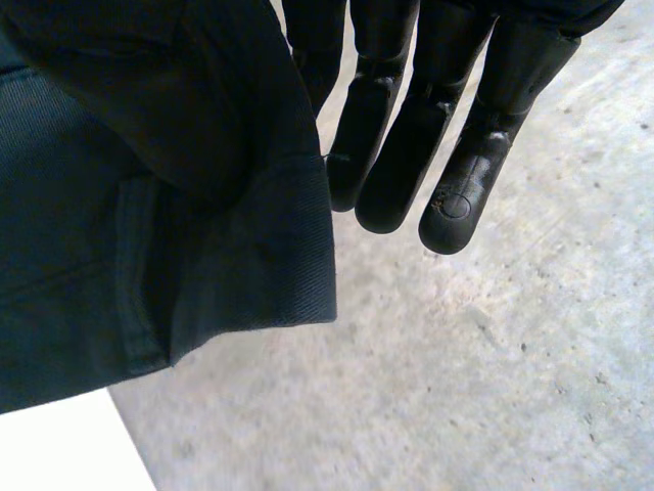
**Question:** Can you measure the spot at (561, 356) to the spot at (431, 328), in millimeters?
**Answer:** 187 millimeters

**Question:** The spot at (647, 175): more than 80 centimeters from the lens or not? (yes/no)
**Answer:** No

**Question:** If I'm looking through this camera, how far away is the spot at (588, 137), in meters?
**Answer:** 0.632 meters

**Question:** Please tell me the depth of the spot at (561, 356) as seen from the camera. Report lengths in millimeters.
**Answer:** 580 millimeters

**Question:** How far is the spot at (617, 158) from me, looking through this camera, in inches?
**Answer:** 24.5 inches

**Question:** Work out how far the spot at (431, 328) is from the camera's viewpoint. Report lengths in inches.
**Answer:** 24.2 inches

